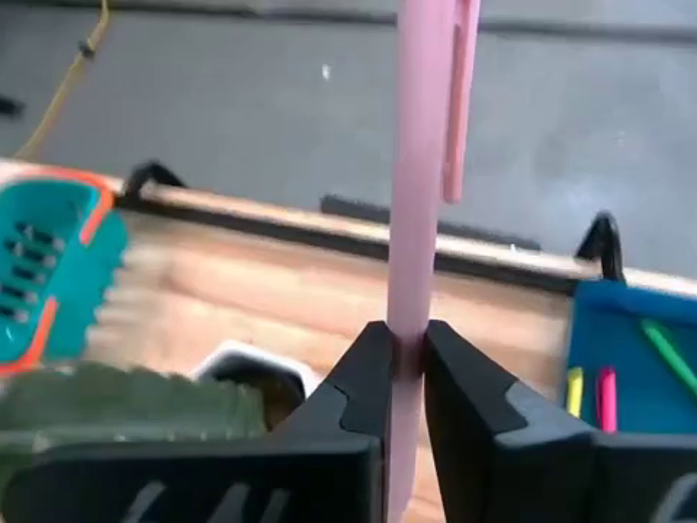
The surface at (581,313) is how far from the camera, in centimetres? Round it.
47 centimetres
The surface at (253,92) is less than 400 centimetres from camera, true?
yep
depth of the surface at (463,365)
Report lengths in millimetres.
82 millimetres
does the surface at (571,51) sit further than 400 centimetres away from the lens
nope
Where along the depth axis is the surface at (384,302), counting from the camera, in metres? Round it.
0.53 metres
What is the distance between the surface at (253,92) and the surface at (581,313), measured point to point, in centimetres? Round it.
167 centimetres
